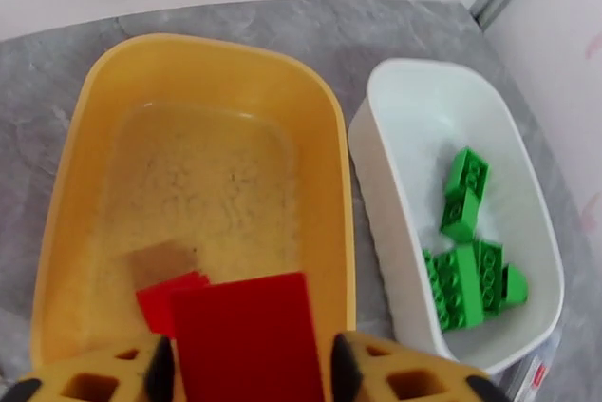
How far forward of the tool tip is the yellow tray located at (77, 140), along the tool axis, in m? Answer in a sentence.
The axial distance from the jaws to the yellow tray located at (77, 140) is 0.129 m.
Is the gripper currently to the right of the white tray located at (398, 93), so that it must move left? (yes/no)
No.
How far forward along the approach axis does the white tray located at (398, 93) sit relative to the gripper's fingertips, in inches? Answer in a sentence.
The approach-axis offset between the TCP and the white tray located at (398, 93) is 9.9 in.
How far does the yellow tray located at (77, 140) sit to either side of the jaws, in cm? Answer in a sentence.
The arm's lateral step to align the jaws with the yellow tray located at (77, 140) is 10.0 cm left.
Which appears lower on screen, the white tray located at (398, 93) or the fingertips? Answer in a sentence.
In the photo, the fingertips appear lower than the white tray located at (398, 93).
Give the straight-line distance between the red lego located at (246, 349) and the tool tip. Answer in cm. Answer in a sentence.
The red lego located at (246, 349) is located 2.0 cm from the end effector's fingertips.
